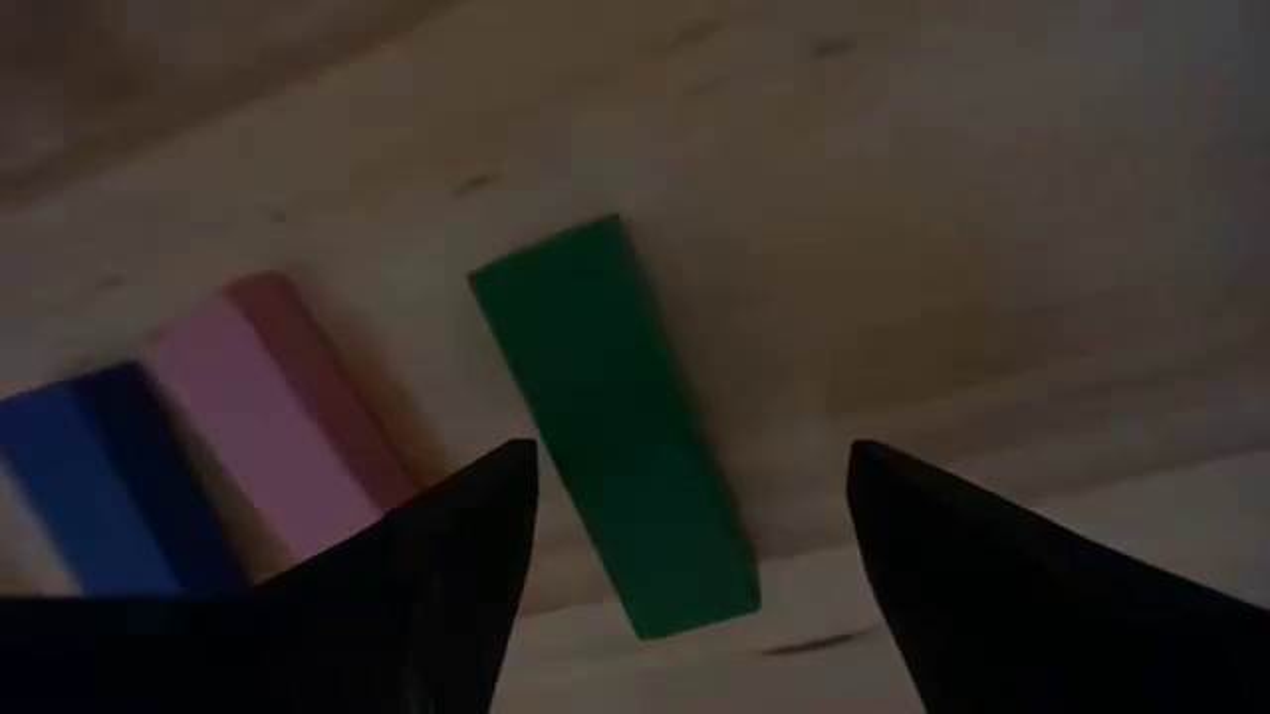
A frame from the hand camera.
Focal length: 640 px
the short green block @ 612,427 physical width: 3 cm
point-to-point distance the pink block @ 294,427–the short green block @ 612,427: 6 cm
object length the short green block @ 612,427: 8 cm
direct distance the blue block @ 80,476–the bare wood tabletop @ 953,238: 17 cm
